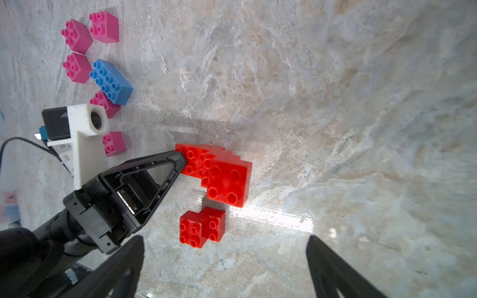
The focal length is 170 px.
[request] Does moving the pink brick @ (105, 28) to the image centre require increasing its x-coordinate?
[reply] yes
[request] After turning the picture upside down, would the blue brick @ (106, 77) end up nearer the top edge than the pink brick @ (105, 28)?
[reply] yes
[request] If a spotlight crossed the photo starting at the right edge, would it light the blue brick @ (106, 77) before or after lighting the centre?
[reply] after
